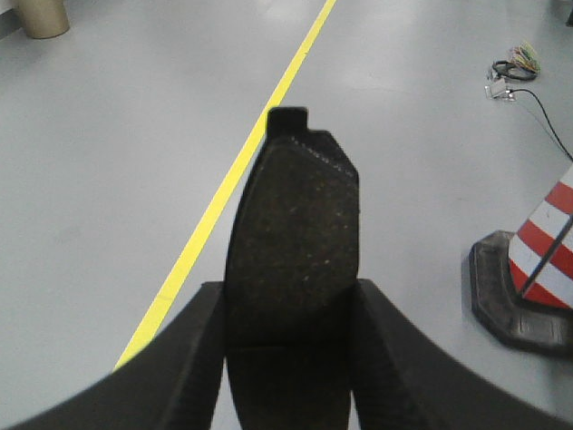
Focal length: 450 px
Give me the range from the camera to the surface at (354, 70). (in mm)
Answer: ~2221 millimetres
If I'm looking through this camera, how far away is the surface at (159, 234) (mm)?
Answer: ~1477 millimetres
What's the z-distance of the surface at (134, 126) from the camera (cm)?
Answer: ~191.4 centimetres
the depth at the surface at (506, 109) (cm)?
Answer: ~195.5 centimetres
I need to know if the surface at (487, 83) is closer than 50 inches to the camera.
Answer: no
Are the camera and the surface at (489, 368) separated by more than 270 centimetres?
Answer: no
